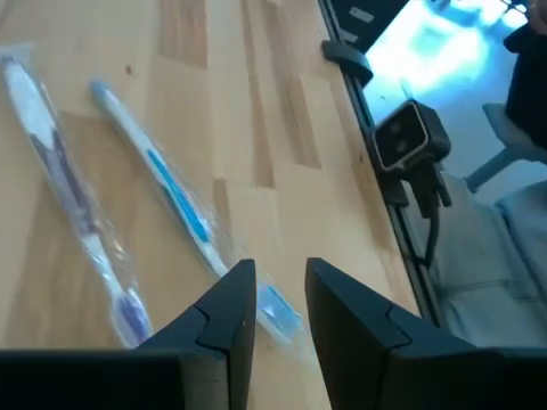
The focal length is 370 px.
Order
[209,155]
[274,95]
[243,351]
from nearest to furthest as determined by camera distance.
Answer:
[243,351] → [209,155] → [274,95]

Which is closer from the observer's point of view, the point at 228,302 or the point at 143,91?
the point at 228,302

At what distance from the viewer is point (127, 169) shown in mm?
200

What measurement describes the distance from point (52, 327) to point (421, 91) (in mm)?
2662

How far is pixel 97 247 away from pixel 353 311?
137 mm

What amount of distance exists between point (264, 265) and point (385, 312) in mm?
141

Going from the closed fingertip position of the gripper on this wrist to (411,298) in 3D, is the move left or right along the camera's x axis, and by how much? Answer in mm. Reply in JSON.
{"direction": "right", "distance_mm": 89}

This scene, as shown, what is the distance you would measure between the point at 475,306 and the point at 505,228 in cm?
21.9

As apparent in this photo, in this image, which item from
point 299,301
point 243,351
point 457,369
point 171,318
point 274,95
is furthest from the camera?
point 274,95

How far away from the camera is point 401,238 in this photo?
11.06 inches

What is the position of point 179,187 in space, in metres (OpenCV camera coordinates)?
(-0.053, -0.010, 0.204)

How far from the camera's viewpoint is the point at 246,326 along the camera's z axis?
0.073m

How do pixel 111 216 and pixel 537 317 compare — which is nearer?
pixel 111 216

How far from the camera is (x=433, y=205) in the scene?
0.892 ft

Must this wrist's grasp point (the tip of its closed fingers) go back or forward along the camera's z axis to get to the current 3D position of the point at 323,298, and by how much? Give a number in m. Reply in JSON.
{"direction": "back", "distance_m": 0.021}

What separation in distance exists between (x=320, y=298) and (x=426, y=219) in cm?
23.4

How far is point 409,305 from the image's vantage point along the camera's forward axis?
248 mm

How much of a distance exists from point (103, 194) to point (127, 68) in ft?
0.329

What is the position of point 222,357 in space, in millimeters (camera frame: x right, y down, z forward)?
(-7, 22, 53)

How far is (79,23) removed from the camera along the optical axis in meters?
0.239

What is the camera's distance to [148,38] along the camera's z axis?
0.867ft

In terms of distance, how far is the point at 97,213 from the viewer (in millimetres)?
178

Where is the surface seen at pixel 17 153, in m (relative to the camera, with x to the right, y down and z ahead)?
(-0.127, -0.026, 0.175)

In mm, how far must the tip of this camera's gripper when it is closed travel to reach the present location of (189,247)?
96

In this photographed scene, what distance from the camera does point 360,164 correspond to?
0.999 ft

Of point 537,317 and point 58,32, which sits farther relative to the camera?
point 537,317

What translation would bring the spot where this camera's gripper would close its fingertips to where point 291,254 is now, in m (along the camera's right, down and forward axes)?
(0.007, 0.010, 0.114)
